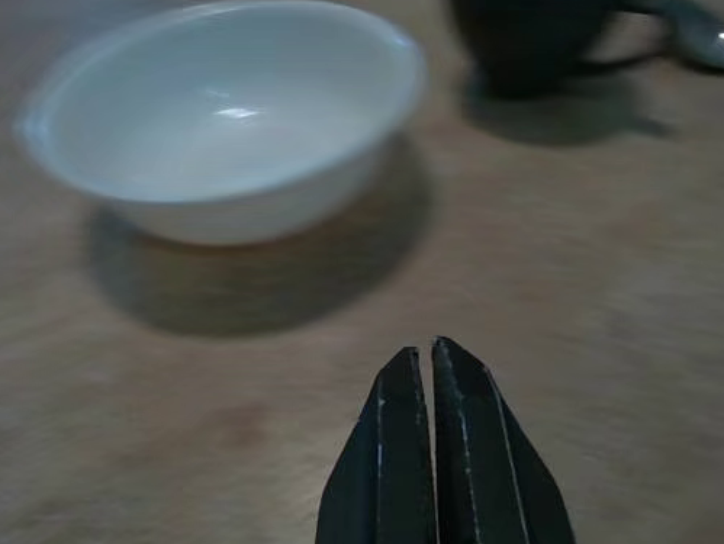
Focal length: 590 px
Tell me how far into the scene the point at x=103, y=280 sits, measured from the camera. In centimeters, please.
23.2 cm
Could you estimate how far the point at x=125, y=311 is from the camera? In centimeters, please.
21.9 cm
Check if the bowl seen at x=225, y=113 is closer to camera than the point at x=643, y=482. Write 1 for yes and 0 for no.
0
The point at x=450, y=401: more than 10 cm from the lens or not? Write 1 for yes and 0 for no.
0
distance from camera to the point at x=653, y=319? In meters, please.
0.195 m
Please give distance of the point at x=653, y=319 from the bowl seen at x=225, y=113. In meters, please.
0.213 m
